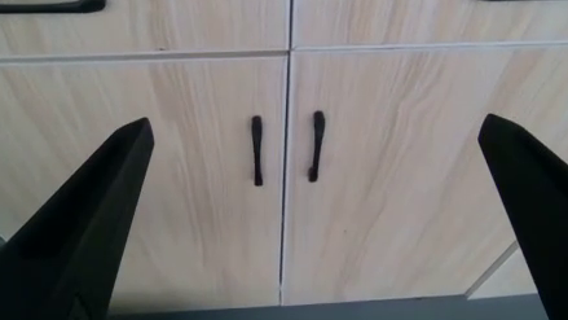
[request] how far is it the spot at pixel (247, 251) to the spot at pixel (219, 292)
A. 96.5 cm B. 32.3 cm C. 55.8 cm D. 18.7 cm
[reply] D
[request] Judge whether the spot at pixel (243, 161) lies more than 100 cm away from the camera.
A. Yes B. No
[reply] B
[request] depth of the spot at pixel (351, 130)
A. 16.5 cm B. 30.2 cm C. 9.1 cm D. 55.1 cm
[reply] D
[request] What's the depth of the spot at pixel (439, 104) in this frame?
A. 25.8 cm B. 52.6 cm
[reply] B
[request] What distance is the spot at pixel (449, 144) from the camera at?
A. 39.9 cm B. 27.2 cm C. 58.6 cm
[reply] C
